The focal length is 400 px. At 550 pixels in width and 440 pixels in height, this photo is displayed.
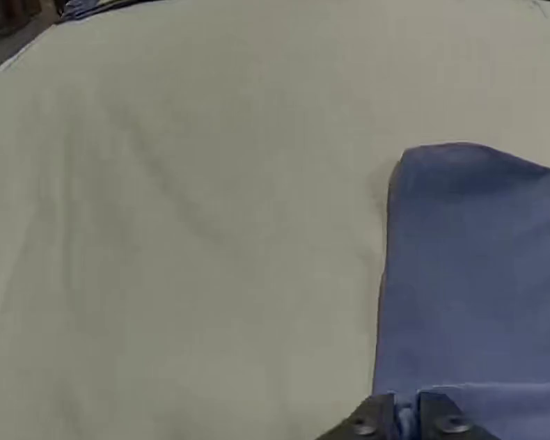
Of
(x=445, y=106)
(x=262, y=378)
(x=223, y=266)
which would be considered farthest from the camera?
(x=445, y=106)

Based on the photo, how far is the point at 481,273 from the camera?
0.758ft

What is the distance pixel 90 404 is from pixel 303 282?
15.6 cm

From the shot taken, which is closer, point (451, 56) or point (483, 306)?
point (483, 306)

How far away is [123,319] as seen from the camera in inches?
9.86

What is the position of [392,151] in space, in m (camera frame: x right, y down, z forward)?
(0.098, -0.059, 0.323)

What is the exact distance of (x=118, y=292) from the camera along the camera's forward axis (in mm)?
265

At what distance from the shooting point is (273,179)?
0.32m

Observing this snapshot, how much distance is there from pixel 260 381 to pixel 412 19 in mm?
552

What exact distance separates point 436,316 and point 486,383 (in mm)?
51

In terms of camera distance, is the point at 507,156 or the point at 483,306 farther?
the point at 507,156

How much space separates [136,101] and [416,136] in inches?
12.10

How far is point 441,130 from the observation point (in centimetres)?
33.5

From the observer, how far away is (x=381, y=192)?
0.29 meters

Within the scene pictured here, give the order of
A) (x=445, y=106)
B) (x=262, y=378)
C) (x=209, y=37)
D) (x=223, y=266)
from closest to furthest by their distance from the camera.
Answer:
1. (x=262, y=378)
2. (x=223, y=266)
3. (x=445, y=106)
4. (x=209, y=37)

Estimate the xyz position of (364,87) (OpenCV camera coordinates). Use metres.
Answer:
(0.089, -0.141, 0.398)

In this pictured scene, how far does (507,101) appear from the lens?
360mm

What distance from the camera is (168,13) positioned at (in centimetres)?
63.7

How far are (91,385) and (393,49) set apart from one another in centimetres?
47.0

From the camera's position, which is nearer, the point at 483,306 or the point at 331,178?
the point at 483,306

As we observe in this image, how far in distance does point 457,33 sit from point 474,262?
1.356 feet

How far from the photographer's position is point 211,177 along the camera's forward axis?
326 mm

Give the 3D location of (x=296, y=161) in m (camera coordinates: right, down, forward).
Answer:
(0.017, -0.048, 0.326)
